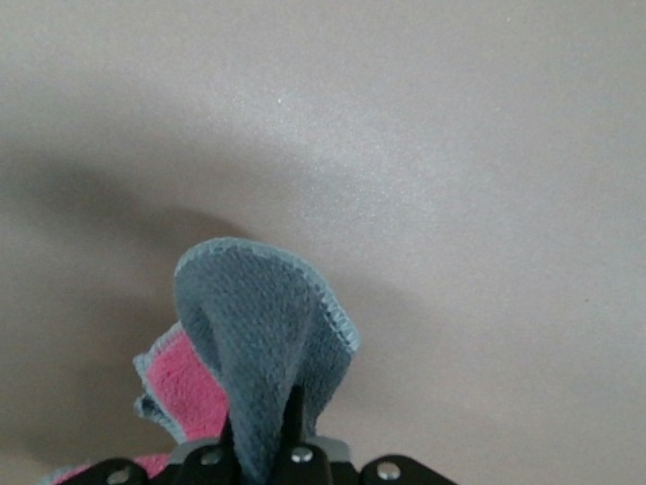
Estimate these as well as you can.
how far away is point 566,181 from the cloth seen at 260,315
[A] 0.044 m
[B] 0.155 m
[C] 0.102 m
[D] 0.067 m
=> B
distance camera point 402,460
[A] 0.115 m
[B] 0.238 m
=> A
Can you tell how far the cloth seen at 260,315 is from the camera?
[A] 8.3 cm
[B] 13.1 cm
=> B
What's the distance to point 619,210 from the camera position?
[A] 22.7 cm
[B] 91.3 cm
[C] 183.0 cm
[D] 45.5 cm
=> A
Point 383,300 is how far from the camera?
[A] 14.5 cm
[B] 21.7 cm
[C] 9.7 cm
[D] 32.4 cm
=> B
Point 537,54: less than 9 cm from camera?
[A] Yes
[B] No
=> B
